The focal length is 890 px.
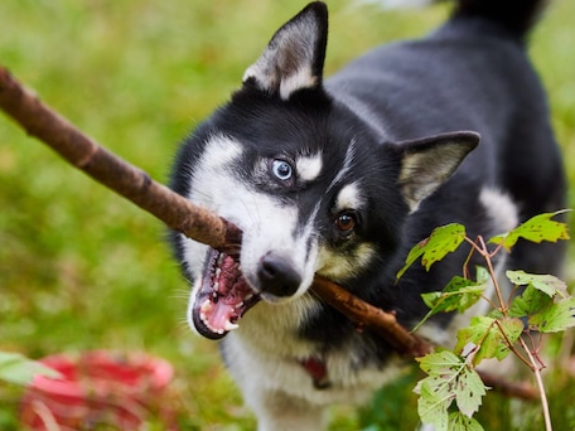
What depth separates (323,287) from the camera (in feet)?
7.99

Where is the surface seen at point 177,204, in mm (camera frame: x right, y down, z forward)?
(-228, -22, 1858)

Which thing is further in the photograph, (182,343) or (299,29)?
(182,343)

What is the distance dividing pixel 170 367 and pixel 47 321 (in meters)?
0.70

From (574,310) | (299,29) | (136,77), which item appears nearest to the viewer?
(574,310)

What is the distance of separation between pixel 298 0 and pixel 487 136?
3.71m

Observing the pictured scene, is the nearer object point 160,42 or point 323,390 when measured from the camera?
point 323,390

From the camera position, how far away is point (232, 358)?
2935 mm

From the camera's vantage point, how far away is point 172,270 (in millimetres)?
4447

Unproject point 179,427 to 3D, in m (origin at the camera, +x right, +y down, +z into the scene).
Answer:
(-0.41, 0.80, 3.37)

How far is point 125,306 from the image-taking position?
426 cm

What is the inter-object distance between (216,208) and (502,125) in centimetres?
154

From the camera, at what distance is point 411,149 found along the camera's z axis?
8.29 feet

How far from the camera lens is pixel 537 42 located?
640 centimetres

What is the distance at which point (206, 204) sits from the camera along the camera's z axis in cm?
251

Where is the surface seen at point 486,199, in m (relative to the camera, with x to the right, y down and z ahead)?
(0.71, -0.06, 3.16)

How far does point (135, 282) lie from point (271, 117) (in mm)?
1983

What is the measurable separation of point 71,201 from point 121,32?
210 centimetres

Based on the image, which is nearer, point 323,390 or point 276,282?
point 276,282

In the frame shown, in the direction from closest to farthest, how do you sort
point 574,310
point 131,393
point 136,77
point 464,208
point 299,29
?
point 574,310
point 299,29
point 464,208
point 131,393
point 136,77

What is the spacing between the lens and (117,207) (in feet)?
15.8

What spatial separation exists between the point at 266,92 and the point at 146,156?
250cm

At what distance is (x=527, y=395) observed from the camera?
306cm
